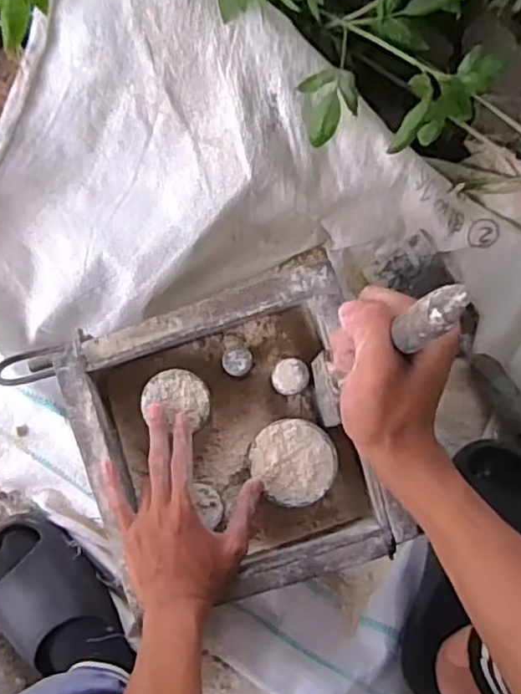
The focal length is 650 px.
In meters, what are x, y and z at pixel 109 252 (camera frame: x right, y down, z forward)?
(-0.146, -0.088, 0.622)

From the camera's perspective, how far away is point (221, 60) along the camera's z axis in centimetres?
56.3

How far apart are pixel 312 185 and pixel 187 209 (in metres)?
0.120

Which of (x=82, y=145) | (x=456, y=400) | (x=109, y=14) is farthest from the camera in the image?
(x=456, y=400)

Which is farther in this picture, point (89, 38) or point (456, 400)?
point (456, 400)

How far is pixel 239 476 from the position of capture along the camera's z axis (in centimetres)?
57.1

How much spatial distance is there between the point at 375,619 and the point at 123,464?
0.290 metres

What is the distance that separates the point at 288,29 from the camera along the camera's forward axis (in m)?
0.558

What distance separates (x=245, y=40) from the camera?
1.825ft

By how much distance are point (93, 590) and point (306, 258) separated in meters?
0.395

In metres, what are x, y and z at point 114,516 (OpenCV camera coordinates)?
(-0.124, 0.143, 0.522)

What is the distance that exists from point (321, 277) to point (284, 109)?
0.510ft

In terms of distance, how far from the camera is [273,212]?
0.635 m

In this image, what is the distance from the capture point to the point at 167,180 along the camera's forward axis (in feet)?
2.022

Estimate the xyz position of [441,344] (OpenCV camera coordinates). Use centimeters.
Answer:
(9.4, 0.0, 35.1)

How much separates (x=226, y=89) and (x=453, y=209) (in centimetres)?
25.7

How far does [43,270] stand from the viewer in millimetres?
635

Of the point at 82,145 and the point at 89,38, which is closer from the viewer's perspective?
the point at 89,38

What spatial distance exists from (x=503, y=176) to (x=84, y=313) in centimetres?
43.9

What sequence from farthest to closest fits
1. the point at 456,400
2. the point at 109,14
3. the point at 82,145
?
the point at 456,400 → the point at 82,145 → the point at 109,14

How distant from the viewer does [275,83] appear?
57.5 centimetres

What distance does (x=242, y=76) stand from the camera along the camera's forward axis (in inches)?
22.43

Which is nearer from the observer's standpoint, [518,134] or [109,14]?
[109,14]
